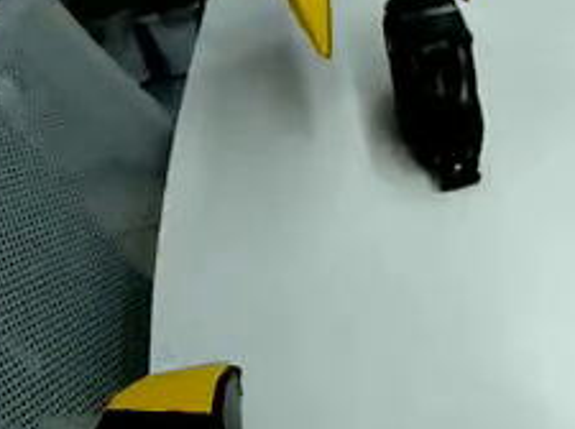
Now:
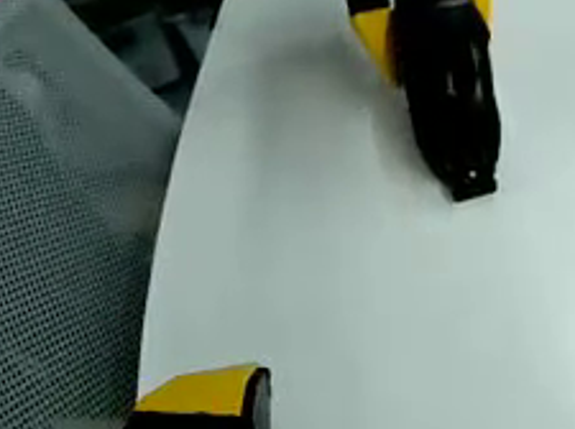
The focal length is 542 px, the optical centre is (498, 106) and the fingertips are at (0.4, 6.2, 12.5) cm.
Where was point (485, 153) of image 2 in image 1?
[470, 147]
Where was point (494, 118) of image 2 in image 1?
[477, 116]
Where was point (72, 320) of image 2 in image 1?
[73, 317]
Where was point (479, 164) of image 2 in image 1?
[464, 158]
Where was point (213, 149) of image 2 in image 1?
[207, 145]
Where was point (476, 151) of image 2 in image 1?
[462, 146]
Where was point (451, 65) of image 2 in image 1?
[440, 67]
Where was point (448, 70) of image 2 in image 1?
[438, 71]
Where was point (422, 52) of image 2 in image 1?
[412, 53]
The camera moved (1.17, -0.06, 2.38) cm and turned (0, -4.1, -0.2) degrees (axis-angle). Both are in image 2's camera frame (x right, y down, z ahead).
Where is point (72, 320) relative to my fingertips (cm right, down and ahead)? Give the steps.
Same point in image 1: (73, 317)
Lens distortion: too large to triangulate
Depth by eye ≈ 20.3 cm
Right of the camera ≈ -22.4 cm
Down from the camera ≈ 11.3 cm
From the fingertips = (right, down, depth) − fingertips = (-22.4, 11.3, 20.3) − (0.4, 6.2, 12.5) = (-22.8, 5.1, 7.8) cm
If I closed now, would that point be between the fingertips? no
